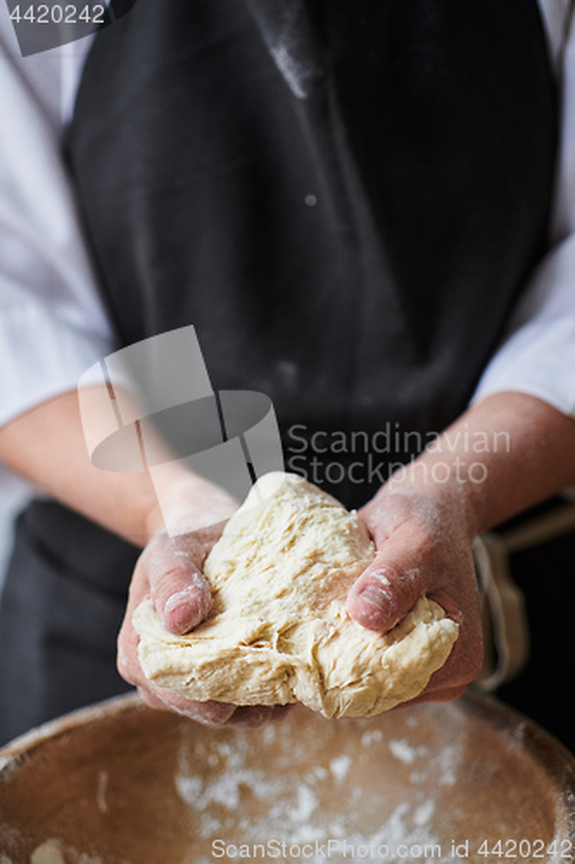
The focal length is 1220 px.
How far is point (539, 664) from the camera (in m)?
1.06
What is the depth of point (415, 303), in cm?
93.9
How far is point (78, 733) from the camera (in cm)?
85.0
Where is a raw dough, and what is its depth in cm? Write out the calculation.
Pixel: (292, 616)
Edge pixels: (140, 605), (454, 640)
Size in the image = sqrt((454 - 140)^2 + (640 - 605)^2) = 316 px
Physical size: about 19.5 cm
Depth = focal length * physical size / size in the image = 1220 * 19.5 / 316 = 75.3 cm
